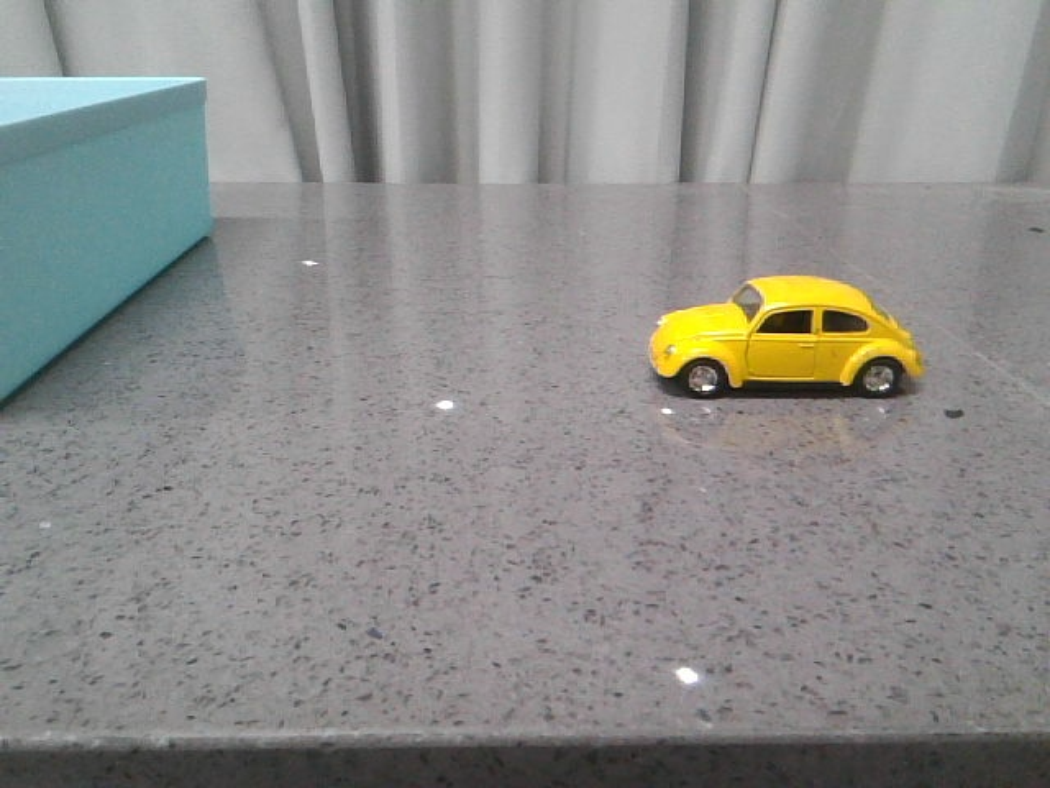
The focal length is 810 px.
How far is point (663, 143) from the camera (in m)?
0.74
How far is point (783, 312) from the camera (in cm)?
31.3
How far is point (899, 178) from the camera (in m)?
0.79
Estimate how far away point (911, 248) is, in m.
0.81
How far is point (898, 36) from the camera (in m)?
0.77
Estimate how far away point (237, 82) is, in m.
0.71
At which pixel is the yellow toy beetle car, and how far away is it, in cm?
(798, 329), 31.3 cm
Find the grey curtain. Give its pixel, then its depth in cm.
(301, 92), 79.1 cm
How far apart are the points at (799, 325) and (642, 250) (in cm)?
47.0
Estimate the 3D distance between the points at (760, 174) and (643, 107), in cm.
12.8
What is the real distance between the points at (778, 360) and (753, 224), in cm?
49.0
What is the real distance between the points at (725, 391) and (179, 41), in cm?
62.0
